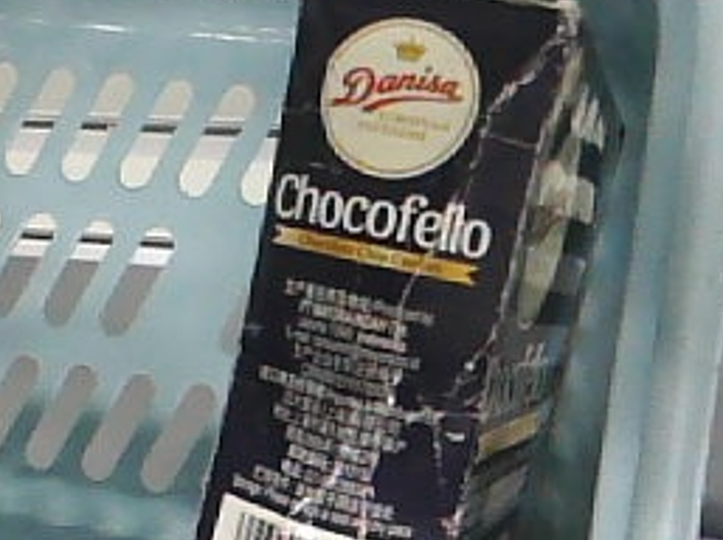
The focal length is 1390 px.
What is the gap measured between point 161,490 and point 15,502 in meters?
0.046

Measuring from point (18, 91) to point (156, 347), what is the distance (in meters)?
0.086

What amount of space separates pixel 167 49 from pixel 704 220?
0.736 feet

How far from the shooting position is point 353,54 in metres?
0.200

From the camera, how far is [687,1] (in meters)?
0.203

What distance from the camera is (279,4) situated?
0.370m

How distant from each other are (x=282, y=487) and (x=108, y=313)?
0.657ft

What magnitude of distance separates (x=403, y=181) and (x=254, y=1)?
0.185 metres

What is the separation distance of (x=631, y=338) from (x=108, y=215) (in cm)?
22.4

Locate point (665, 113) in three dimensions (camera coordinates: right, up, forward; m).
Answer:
(0.044, 0.022, 0.204)

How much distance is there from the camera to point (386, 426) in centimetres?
19.9

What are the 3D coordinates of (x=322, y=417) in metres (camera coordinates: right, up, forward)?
(-0.006, -0.022, 0.202)

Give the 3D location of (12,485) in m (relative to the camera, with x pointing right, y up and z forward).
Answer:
(-0.103, -0.064, 0.402)

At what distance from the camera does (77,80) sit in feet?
1.305

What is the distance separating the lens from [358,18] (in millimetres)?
200

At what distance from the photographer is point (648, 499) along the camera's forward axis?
0.649 ft

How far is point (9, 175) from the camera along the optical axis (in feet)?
1.324

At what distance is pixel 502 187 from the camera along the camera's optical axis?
19.6cm
